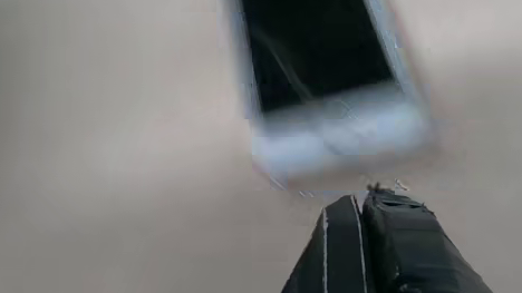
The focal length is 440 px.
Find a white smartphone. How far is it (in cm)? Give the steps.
Position in the image: (335, 100)
Endpoints: (237, 53), (391, 15)
Size in pixels = sqrt((391 - 237)**2 + (53 - 15)**2) = 159 px
Real size ~ 6.1 cm
Depth = focal length * real size / size in pixels = 440 * 6.1 / 159 = 16.9 cm
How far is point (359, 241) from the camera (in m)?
0.074
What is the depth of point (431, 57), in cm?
16.1
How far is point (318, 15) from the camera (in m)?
0.171
